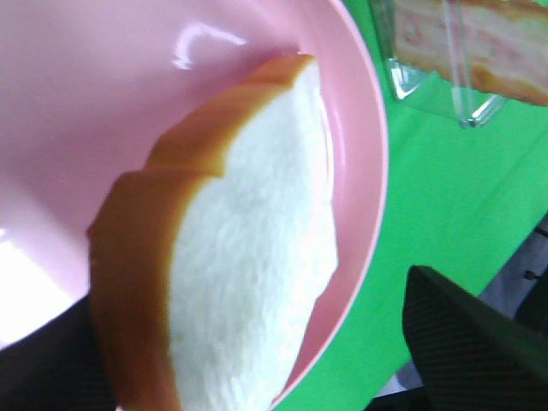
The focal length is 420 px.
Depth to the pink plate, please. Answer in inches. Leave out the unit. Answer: 5.5
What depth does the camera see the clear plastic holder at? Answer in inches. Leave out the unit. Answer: 8.4
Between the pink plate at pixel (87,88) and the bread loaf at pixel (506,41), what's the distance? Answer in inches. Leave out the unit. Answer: 6.3
